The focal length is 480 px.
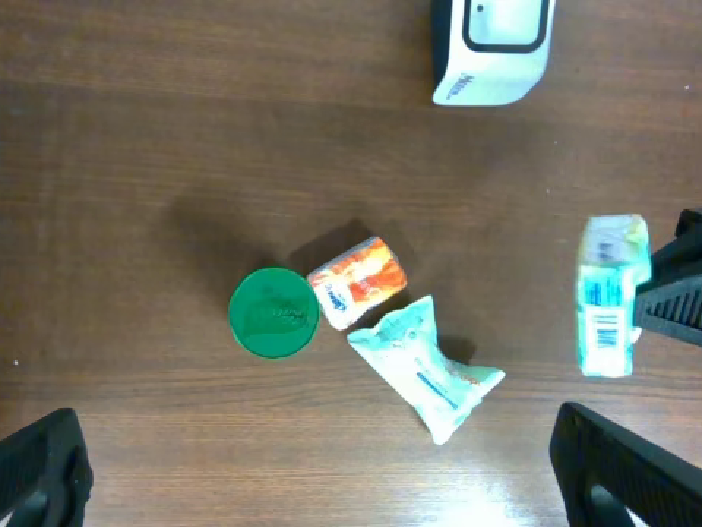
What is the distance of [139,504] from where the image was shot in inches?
15.40

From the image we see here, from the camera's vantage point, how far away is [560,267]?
476 mm

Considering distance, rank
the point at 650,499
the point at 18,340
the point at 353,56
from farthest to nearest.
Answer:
the point at 353,56 > the point at 18,340 > the point at 650,499

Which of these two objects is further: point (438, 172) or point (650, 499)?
point (438, 172)

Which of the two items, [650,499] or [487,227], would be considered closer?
[650,499]

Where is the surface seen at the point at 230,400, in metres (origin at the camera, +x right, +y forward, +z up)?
(-0.106, 0.410, -0.120)

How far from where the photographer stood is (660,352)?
0.49m

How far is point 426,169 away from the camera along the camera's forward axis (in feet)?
1.49

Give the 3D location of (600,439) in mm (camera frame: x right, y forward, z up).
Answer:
(42, 81, -29)

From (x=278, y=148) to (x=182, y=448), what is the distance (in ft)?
0.91

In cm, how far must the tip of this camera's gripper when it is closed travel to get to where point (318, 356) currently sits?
33.6

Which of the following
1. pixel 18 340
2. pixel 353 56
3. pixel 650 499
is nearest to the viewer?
pixel 650 499

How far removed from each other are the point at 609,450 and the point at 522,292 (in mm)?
407

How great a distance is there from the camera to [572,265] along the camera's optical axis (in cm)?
47.8

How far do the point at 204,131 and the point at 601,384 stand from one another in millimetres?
450

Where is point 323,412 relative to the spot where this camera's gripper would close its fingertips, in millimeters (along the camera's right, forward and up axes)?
(-18, 330, -99)

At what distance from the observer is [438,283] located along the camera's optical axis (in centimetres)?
45.1

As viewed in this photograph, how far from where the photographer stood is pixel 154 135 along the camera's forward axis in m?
0.41

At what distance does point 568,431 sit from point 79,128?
17.16 inches

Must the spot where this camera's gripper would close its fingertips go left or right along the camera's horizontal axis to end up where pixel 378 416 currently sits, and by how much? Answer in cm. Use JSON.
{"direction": "right", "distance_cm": 3.1}

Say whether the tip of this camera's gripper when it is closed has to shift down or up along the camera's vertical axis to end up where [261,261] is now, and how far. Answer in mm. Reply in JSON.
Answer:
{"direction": "up", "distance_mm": 36}

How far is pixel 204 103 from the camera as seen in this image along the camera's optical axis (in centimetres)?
41.6

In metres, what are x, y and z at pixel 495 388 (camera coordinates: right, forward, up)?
(0.136, 0.457, -0.118)

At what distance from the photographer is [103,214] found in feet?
1.30

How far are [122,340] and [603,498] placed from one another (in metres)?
0.39

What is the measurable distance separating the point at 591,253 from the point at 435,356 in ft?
0.61

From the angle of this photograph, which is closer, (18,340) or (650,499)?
(650,499)
